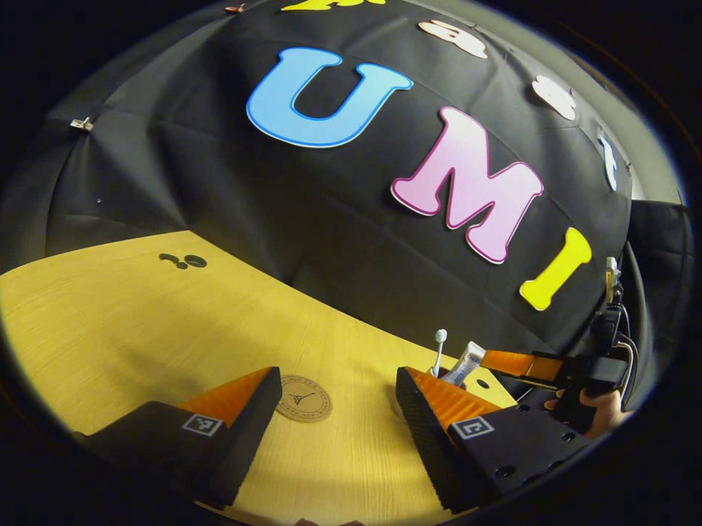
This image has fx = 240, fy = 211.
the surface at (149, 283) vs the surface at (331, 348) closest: surface at (149, 283)
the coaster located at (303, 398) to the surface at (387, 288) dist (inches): 14.6
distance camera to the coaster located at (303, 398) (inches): 9.9
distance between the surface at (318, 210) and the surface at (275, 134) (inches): 8.5
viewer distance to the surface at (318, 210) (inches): 19.3
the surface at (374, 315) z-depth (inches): 23.6
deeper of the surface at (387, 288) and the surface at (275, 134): surface at (387, 288)
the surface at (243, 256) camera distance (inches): 21.6
